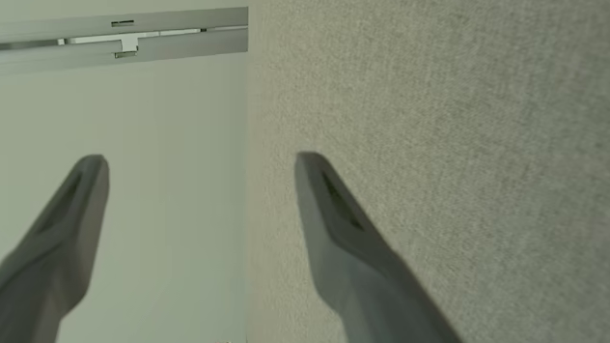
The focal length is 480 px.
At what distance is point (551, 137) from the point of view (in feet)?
0.43

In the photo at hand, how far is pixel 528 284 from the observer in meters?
0.14

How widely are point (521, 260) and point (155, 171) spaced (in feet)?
2.16

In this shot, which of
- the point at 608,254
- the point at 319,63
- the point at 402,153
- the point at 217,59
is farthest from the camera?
the point at 217,59

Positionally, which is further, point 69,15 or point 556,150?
point 69,15

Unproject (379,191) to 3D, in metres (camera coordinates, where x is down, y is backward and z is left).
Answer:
(0.008, -0.203, -0.028)

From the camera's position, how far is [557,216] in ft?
0.44

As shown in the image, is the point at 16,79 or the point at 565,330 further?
the point at 16,79

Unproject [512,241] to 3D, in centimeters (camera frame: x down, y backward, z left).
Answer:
(1.8, -14.8, -5.4)

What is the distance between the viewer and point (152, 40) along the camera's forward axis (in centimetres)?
64.0

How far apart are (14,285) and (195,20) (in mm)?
633

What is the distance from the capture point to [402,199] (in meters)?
0.19

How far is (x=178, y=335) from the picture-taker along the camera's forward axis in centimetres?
91.9

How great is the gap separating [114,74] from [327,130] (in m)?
0.50

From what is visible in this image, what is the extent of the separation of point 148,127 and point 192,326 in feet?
1.40

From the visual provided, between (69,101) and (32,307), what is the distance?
0.65 meters

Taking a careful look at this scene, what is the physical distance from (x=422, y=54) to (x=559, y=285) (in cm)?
7.6

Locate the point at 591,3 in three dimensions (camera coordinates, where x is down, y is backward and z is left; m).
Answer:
(-0.037, -0.116, -0.061)

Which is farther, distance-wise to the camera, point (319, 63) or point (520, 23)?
point (319, 63)

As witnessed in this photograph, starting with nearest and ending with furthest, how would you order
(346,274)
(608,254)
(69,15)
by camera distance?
(346,274) → (608,254) → (69,15)

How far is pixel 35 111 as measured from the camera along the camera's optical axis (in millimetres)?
621

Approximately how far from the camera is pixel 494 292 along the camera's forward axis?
15.7 cm

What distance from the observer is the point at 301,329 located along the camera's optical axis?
31.5cm
